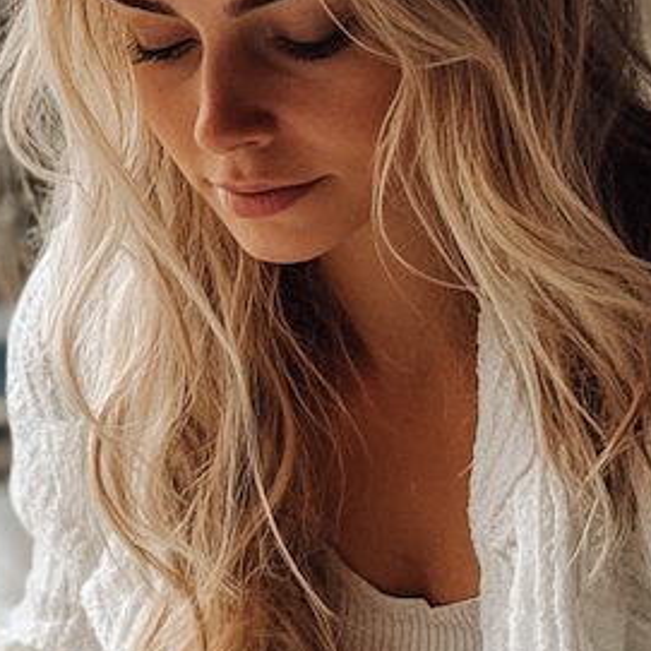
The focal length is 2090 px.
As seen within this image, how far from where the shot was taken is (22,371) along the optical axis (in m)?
1.33

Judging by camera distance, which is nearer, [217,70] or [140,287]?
[217,70]

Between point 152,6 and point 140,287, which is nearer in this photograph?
point 152,6

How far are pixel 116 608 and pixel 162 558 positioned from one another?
41 mm

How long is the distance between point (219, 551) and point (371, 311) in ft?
0.61

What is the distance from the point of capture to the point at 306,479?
50.4 inches

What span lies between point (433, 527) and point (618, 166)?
25cm

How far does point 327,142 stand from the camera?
110 cm

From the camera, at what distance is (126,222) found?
128 centimetres

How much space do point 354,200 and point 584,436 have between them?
178 mm

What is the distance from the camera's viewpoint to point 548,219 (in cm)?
112

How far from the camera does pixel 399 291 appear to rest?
130 centimetres

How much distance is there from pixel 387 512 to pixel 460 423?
0.23ft

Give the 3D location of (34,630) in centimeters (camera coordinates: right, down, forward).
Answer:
(-18, 19, 127)

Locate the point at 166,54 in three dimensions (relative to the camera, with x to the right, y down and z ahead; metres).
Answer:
(-0.08, -0.14, 1.11)

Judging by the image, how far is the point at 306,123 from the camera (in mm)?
1086

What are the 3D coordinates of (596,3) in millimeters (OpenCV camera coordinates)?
(147, -175, 1144)

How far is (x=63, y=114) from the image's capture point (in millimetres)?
1254

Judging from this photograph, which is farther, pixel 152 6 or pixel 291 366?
pixel 291 366

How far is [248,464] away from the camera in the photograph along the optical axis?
1.28 meters

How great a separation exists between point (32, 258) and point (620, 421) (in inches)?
25.4
